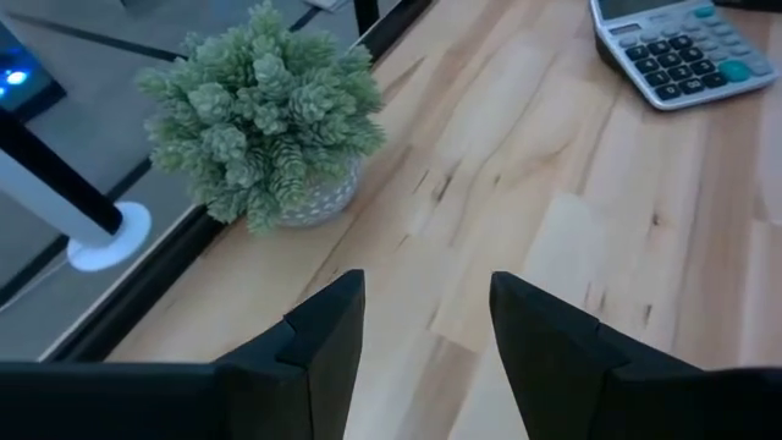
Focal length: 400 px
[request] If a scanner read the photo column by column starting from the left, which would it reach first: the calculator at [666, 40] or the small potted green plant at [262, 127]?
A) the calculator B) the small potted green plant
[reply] B) the small potted green plant
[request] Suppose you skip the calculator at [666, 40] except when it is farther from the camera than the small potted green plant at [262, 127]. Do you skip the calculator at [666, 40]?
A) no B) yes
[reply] A) no
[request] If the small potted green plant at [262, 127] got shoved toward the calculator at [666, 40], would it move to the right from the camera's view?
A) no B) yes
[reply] B) yes
